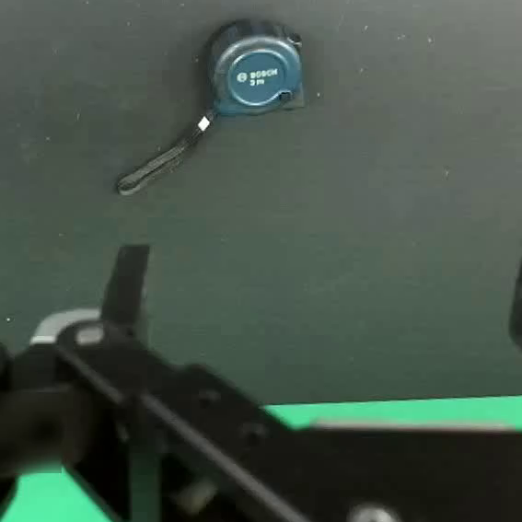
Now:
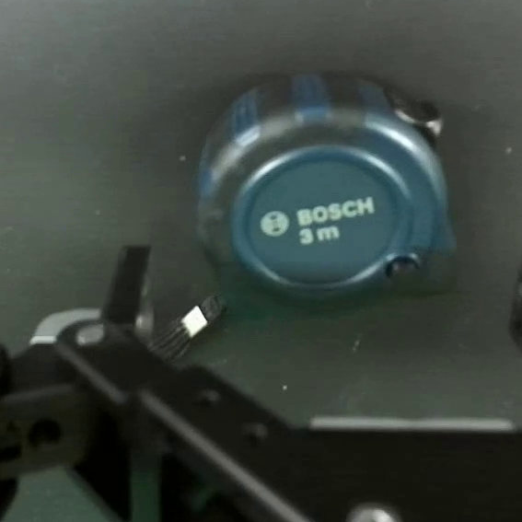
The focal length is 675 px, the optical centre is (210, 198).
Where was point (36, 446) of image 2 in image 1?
on the gripper
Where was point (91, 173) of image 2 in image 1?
out of view
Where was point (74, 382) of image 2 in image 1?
on the gripper
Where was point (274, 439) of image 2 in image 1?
on the gripper
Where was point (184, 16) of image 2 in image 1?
out of view
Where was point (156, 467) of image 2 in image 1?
on the gripper
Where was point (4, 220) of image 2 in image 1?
out of view
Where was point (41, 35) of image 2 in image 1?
out of view
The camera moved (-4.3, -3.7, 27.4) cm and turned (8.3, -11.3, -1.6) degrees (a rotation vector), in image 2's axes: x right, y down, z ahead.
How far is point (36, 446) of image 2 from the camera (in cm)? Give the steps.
Match in image 1: it moves with the camera, so can't triangulate
Estimated depth ≈ 11.4 cm
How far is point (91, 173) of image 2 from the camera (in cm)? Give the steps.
Match in image 1: out of view, so can't triangulate
Estimated depth ≈ 19.6 cm
